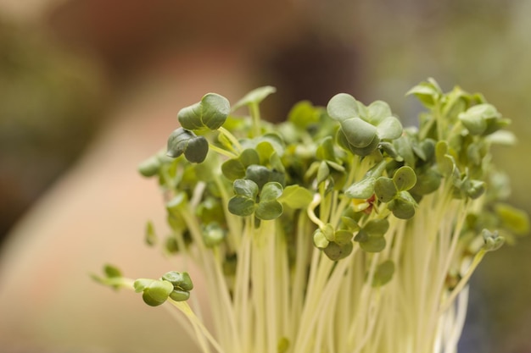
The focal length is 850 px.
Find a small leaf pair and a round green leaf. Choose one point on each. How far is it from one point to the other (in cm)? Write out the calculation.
Small leaf pair: pixel (363, 124), depth ≈ 19.4 cm
Round green leaf: pixel (205, 113), depth ≈ 19.6 cm
Difference across the image ≈ 3.7 cm
Depth difference = 19.6 − 19.4 = 0.2 cm
Distance = √(difference across the image² + depth difference²) = √(3.7² + 0.2²) = 3.7 cm
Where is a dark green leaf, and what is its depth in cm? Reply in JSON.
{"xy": [187, 146], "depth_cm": 19.6}
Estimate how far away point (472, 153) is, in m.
0.227
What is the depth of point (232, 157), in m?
0.214
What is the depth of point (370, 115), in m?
0.213
